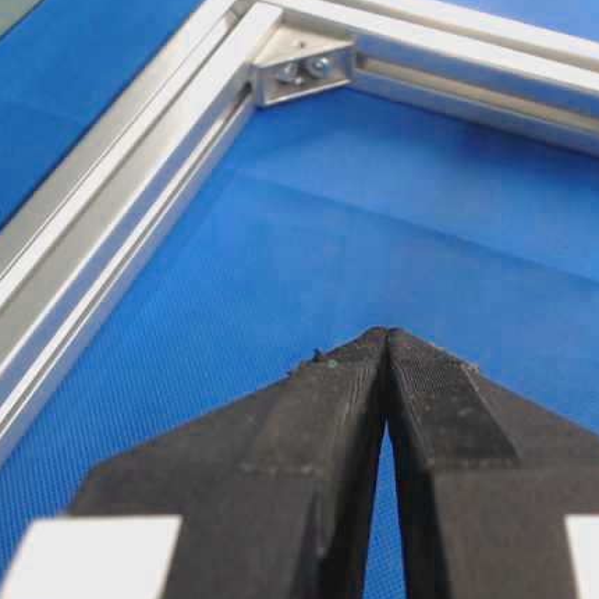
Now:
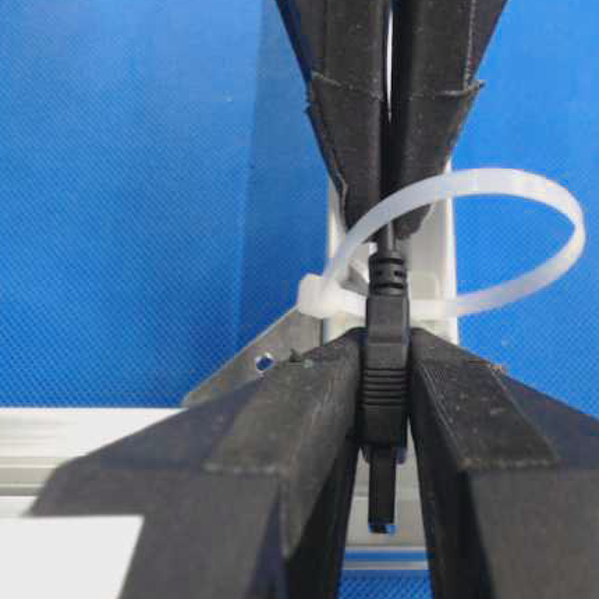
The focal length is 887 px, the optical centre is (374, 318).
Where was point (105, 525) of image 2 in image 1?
on the gripper
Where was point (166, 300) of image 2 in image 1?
out of view
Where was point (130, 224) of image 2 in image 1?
out of view
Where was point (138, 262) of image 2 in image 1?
out of view
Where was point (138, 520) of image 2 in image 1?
on the gripper
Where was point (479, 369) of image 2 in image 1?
on the gripper
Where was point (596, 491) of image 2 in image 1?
on the gripper
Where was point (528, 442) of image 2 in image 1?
on the gripper
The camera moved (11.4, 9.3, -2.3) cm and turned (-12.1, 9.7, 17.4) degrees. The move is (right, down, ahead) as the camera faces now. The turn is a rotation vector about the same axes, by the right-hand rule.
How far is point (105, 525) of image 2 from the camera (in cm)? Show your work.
In image 1: it moves with the camera, so can't triangulate
Depth ≈ 6.8 cm
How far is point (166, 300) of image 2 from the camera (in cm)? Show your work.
In image 1: out of view, so can't triangulate
Depth ≈ 22.4 cm
